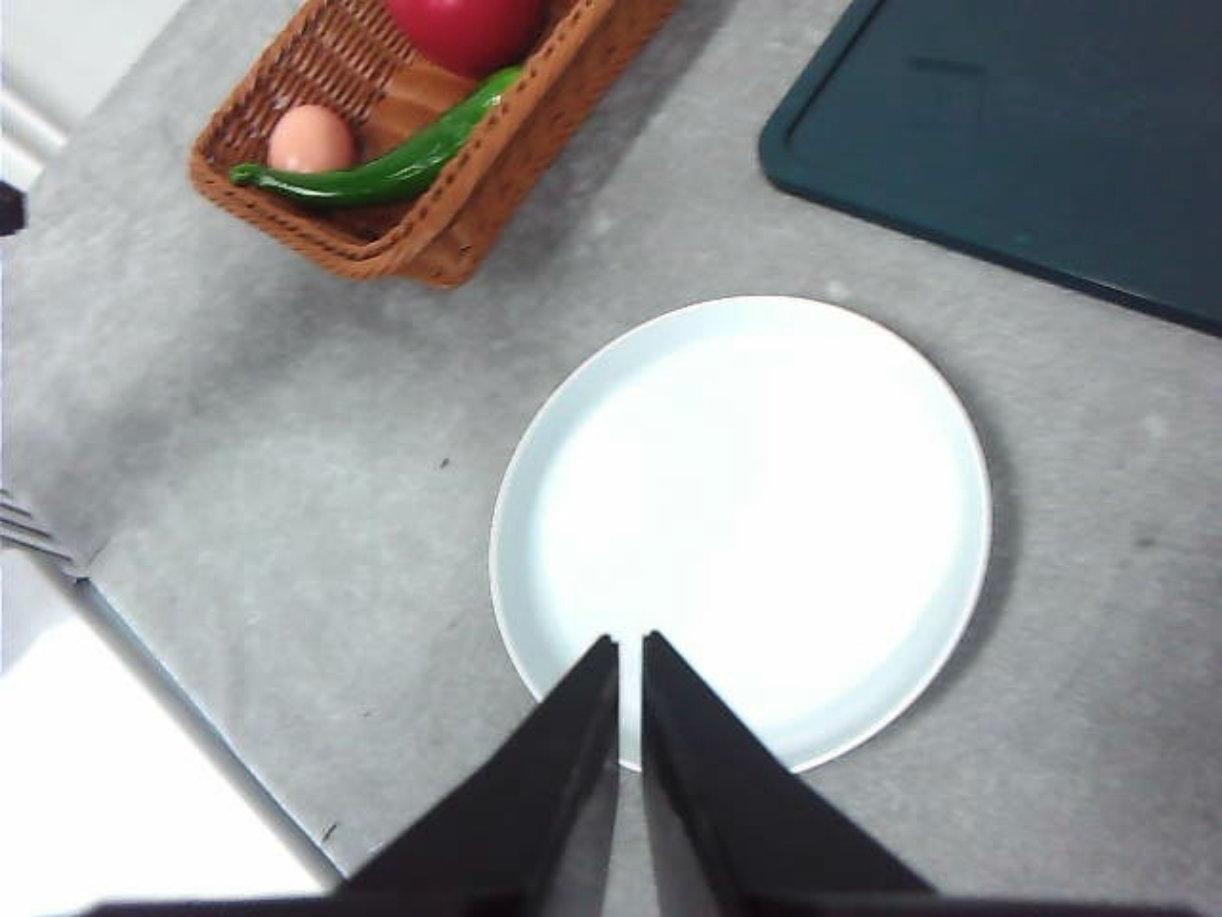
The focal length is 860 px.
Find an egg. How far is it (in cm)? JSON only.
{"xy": [310, 138], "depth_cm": 45.3}
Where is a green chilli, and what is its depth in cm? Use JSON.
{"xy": [392, 169], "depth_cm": 43.2}
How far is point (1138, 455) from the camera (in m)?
0.287
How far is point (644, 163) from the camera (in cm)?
42.2
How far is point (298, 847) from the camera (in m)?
0.347
